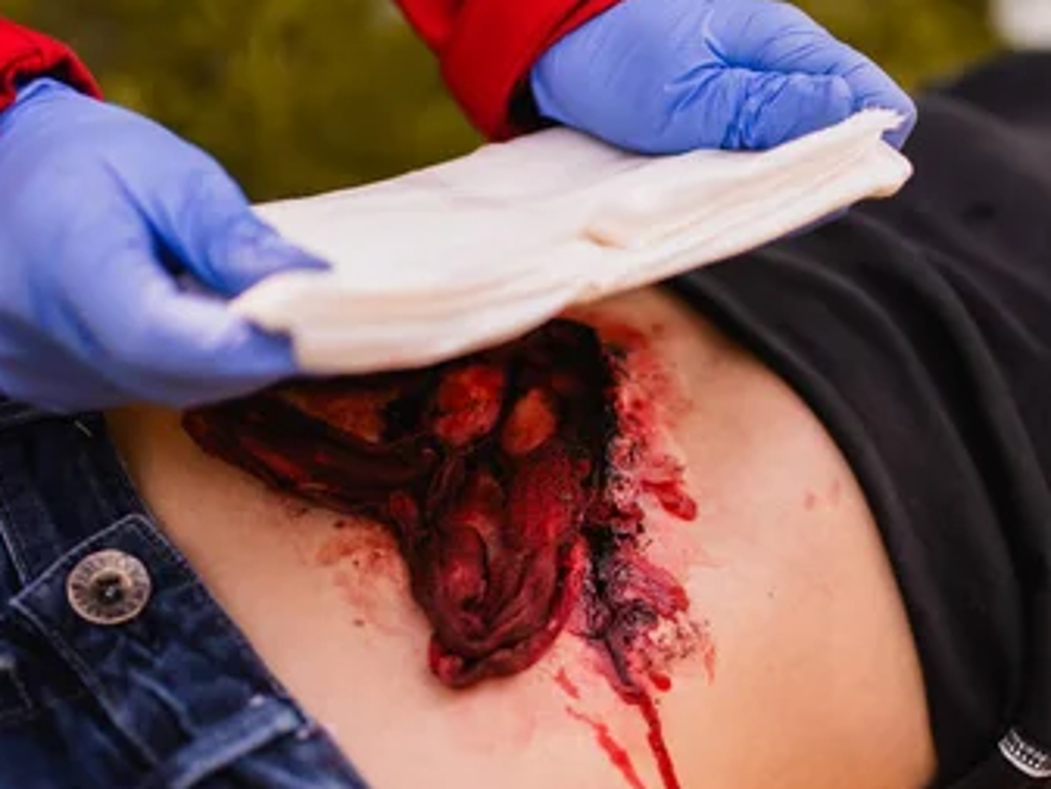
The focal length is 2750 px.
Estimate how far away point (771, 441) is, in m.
0.951
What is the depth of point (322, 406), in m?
0.912
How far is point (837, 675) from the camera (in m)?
0.936
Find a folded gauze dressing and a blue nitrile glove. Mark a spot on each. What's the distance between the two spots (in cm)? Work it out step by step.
Folded gauze dressing: pixel (541, 235), depth ≈ 84.1 cm
Blue nitrile glove: pixel (706, 73), depth ≈ 94.8 cm
Gap across the image ≈ 8.4 cm
Depth gap = 94.8 - 84.1 = 10.7 cm
Total distance = sqrt(gap across the image^2 + depth gap^2) = sqrt(8.4^2 + 10.7^2) = 13.6 cm
